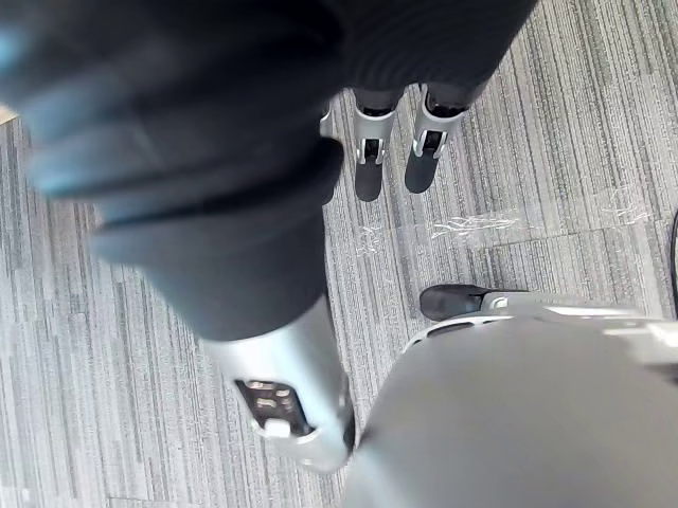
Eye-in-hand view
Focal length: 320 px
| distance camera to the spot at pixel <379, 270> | 60 centimetres |
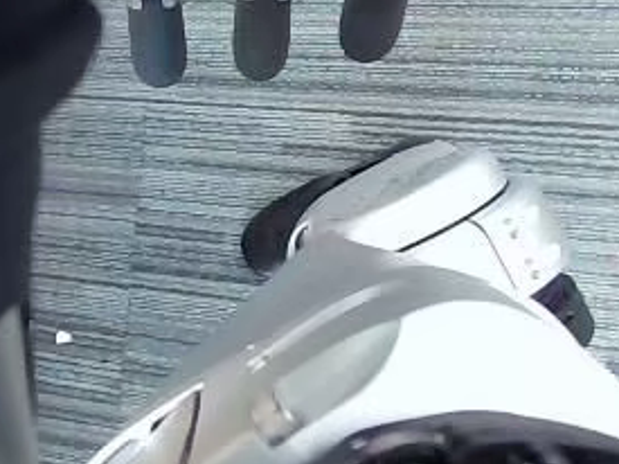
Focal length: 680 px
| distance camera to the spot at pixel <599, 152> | 60 centimetres |
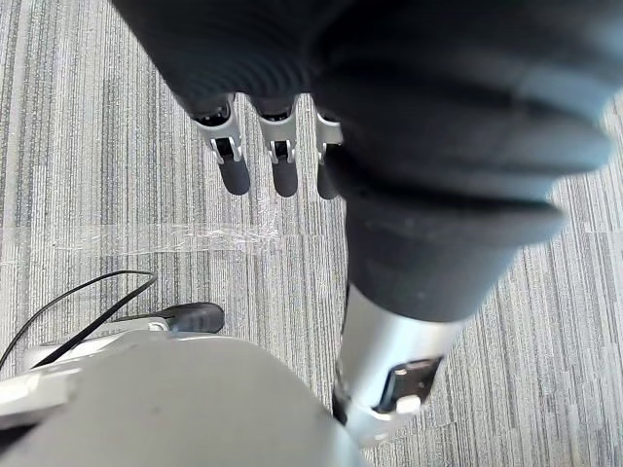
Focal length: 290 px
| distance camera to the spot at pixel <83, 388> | 9 centimetres |
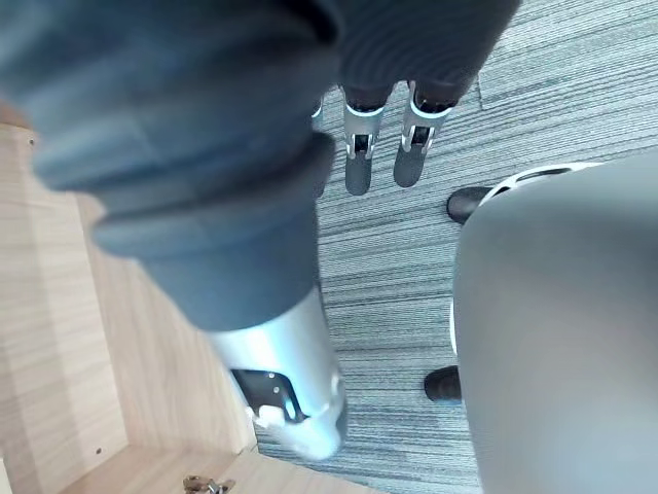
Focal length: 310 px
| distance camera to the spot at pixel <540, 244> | 12 centimetres |
